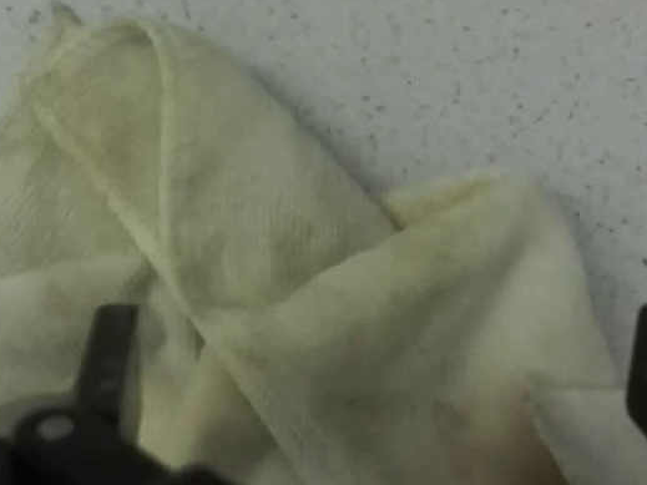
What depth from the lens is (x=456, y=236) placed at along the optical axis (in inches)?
9.15

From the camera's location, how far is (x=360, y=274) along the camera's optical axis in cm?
21.9

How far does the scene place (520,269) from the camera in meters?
0.245

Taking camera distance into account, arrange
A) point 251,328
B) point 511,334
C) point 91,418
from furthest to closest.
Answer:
point 511,334
point 251,328
point 91,418

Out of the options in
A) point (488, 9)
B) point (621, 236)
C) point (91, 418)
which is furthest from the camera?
point (621, 236)

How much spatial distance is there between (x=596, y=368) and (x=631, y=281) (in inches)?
1.92

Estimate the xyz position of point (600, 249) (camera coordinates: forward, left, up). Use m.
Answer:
(0.289, -0.082, -0.002)

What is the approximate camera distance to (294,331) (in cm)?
20.6

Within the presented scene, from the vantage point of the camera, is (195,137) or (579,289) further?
(579,289)

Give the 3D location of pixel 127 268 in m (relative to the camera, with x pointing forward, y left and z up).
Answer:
(0.247, 0.054, -0.007)

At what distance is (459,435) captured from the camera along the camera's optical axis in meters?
0.240

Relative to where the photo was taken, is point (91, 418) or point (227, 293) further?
point (227, 293)

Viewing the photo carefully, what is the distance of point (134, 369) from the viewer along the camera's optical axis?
140 millimetres

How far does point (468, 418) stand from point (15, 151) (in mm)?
141

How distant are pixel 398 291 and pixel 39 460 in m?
0.126

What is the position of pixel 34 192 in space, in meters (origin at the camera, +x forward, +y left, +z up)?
(0.250, 0.082, 0.014)

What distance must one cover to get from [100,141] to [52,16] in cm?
3.8

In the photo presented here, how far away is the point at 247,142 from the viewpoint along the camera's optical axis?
0.227 metres

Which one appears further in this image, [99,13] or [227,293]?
[99,13]

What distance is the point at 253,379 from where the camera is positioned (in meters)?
0.228

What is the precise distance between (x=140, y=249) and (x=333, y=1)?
0.088 m

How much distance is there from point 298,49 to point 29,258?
97mm

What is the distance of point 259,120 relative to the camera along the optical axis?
9.05 inches
